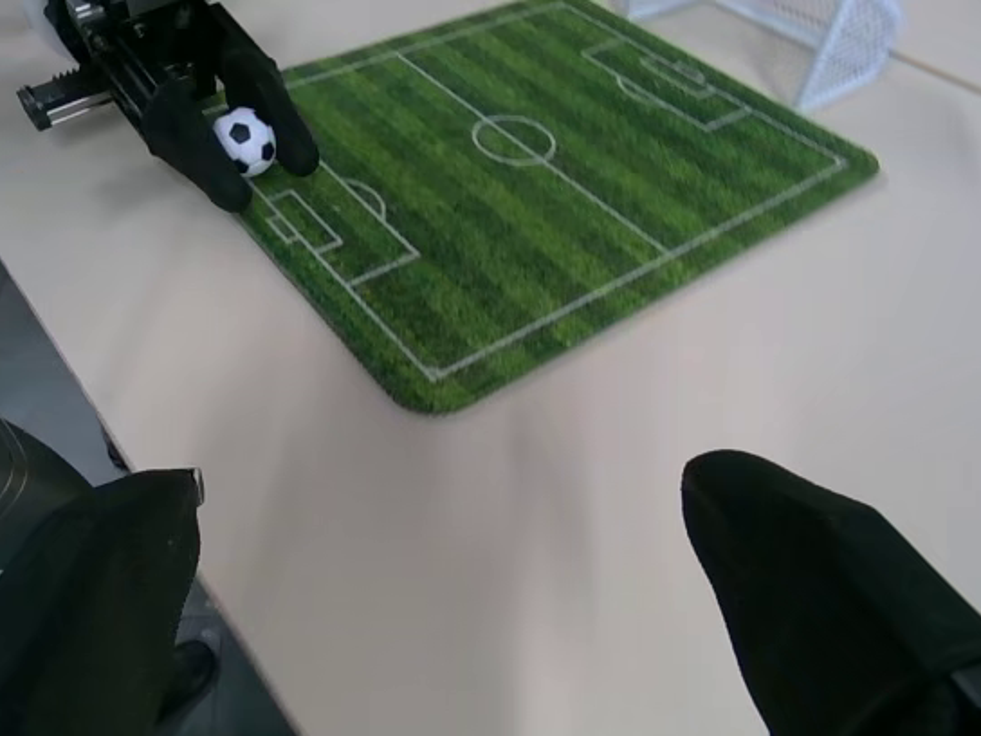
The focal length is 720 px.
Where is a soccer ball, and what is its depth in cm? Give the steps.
Position in the image: (244, 136)
Edge pixels: (227, 154), (267, 126)
Apparent size = √((267 − 227)² + (154 − 126)²) = 49 px
Actual size ≈ 1.7 cm
Distance = focal length × actual size / apparent size = 720 × 1.7 / 49 = 25.0 cm
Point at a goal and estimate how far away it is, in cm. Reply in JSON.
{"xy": [846, 64], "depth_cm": 32.0}
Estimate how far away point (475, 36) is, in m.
0.36
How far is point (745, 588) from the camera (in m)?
0.08
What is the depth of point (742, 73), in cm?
34.3
